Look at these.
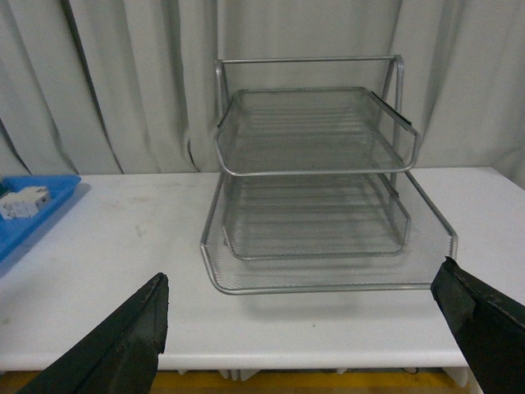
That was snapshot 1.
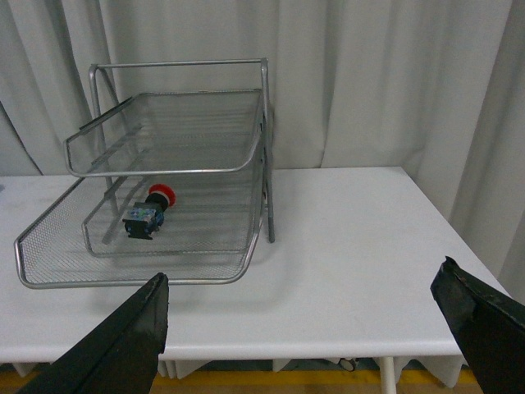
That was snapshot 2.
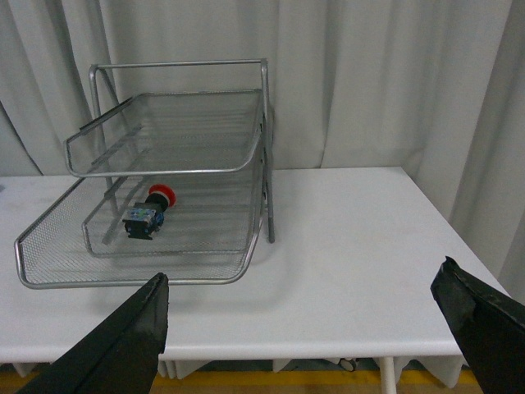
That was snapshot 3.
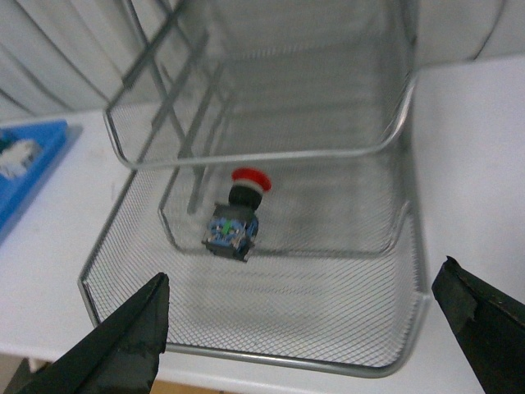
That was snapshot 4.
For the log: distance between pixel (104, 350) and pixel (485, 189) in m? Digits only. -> 0.403
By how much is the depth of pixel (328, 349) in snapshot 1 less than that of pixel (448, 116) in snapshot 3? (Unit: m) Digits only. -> 0.285
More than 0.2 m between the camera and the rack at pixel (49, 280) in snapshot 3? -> yes
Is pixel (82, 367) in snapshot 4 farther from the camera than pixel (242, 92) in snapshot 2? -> no
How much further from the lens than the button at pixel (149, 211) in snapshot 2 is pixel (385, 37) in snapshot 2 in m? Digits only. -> 0.203
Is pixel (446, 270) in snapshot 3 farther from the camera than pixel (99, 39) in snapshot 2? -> no
